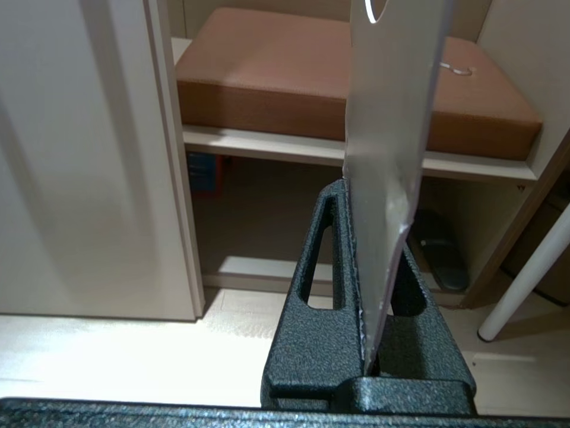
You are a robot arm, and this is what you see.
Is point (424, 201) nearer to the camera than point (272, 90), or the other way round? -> point (272, 90)
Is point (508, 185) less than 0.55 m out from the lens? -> no
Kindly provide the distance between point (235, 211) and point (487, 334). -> 0.721 m
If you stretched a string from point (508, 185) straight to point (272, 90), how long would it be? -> 0.524 m
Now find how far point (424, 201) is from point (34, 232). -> 0.976 m
